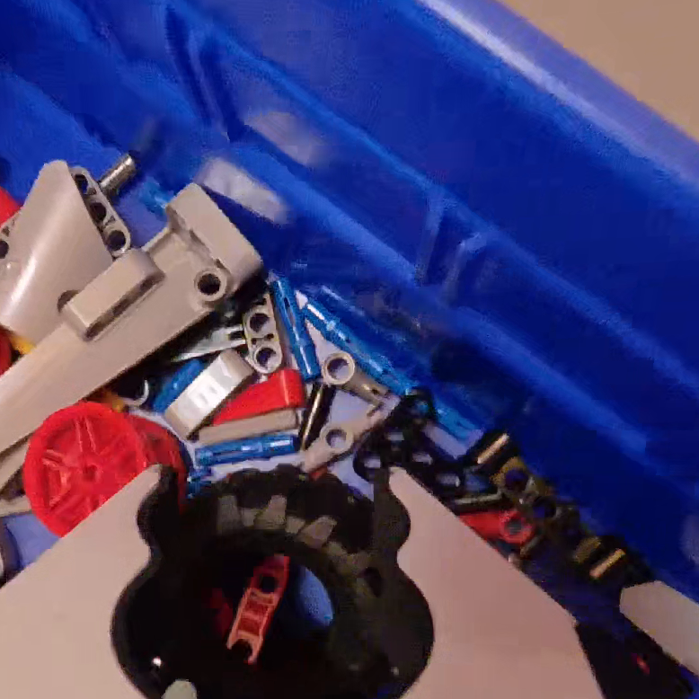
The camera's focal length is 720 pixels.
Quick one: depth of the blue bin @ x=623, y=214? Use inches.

3.4 inches

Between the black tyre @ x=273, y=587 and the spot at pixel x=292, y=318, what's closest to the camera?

The black tyre @ x=273, y=587

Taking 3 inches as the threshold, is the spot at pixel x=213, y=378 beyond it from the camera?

Yes

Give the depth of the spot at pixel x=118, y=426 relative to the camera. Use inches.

6.1 inches

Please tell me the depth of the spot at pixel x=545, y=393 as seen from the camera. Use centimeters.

12.9 centimeters

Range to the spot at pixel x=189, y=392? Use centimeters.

16.8 centimeters

